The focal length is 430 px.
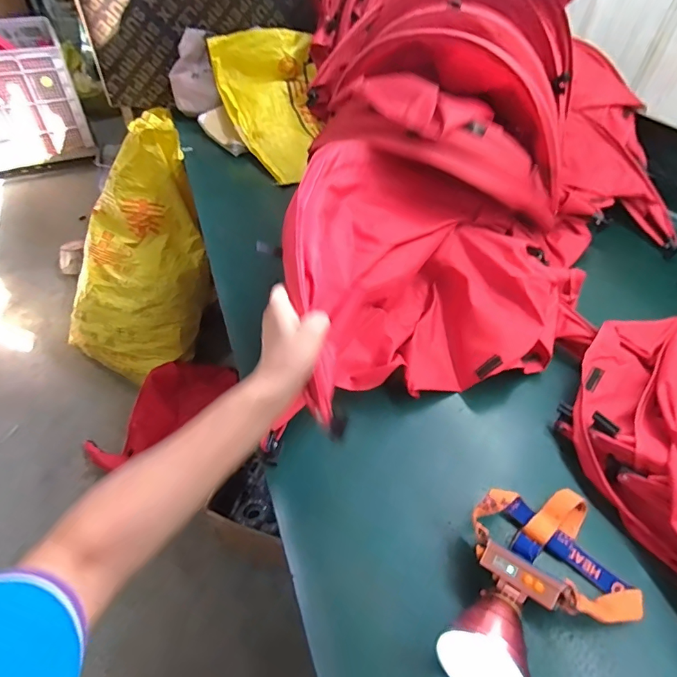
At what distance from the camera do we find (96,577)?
34.1cm

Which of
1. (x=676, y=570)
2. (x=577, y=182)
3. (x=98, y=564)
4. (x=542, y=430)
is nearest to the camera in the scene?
(x=98, y=564)

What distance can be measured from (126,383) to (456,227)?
132.9cm

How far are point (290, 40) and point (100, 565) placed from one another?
1.36 meters

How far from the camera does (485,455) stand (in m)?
0.58

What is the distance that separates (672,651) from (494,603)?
0.600ft

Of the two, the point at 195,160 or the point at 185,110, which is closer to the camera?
the point at 195,160

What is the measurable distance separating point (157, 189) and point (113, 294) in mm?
376

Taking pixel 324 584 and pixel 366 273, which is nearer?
pixel 324 584

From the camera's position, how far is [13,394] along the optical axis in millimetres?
1478

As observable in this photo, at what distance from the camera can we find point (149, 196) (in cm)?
121.1

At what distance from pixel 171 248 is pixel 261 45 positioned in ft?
2.10

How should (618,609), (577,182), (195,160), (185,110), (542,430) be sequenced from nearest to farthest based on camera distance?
(618,609), (542,430), (577,182), (195,160), (185,110)

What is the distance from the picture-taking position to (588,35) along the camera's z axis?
113.3 cm

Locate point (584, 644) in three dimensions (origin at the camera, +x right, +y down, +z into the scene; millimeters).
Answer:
(246, 306, 426)

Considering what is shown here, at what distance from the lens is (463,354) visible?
0.63 meters

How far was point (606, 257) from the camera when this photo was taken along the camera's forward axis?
3.305 ft

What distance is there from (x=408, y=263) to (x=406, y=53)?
42.9 centimetres

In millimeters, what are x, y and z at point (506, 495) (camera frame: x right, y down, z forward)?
(191, 179, 485)

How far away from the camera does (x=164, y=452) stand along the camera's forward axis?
0.38 metres

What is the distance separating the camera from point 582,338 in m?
0.66

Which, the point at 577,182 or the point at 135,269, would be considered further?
the point at 135,269

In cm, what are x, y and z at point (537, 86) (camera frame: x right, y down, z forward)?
(36.0, -45.5, 76.8)
